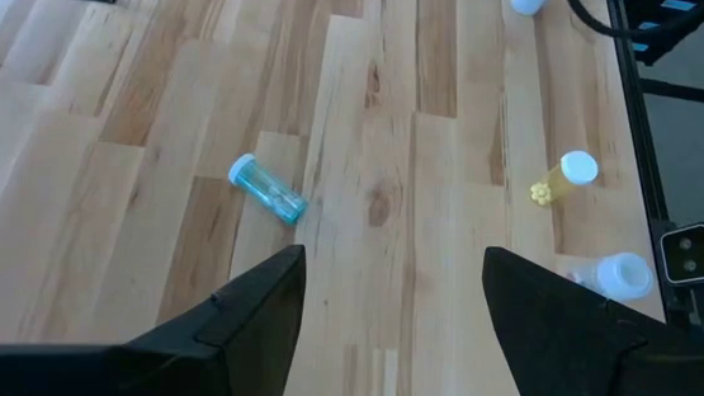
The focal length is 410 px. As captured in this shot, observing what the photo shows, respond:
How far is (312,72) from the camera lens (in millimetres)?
386

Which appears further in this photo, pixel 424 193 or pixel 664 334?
pixel 424 193

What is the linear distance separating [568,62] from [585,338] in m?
0.44

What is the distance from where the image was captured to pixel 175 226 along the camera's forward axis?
12.74 inches

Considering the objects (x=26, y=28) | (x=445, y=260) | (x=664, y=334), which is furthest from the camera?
(x=26, y=28)

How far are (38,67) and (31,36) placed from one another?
0.116 feet

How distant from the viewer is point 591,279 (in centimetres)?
30.5

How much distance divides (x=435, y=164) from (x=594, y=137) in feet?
0.56

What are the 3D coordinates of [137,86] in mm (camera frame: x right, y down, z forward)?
(-187, -97, 362)

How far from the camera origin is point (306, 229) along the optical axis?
0.33 m

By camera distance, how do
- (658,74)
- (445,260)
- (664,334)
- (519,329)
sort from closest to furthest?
(664,334)
(519,329)
(445,260)
(658,74)

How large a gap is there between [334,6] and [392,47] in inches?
2.93

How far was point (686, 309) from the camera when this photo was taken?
332mm

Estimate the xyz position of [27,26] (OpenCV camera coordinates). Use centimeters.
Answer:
(-28.9, -15.3, 37.1)

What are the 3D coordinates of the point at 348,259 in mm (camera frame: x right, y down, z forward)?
(-3, 49, 330)

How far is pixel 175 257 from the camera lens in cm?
31.6

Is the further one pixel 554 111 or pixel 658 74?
pixel 658 74

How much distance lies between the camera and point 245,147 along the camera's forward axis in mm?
353

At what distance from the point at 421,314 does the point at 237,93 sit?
9.75 inches

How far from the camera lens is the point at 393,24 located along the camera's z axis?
418 millimetres

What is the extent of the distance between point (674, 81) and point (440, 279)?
1821mm

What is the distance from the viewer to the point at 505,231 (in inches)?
13.86

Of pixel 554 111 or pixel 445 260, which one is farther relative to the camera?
pixel 554 111
